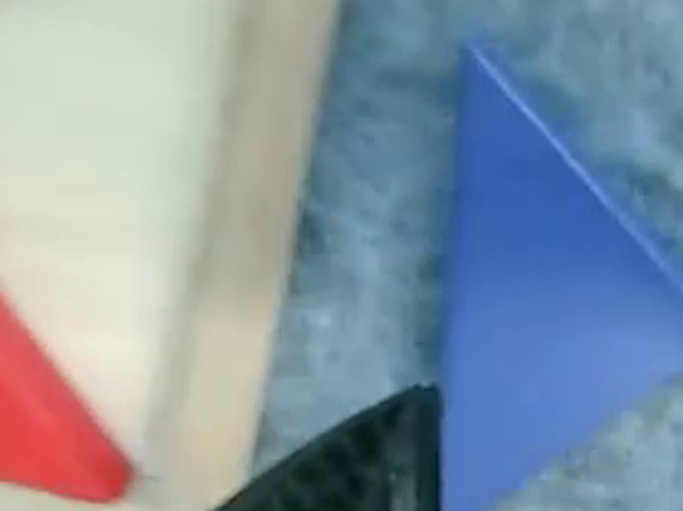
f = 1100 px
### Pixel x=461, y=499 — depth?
14.9cm.

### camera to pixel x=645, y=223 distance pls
13.6cm.

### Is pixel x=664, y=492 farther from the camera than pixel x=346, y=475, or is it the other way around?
Pixel x=664, y=492.

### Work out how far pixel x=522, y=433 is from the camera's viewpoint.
14.4cm.

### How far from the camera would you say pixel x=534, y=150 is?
13.3cm.

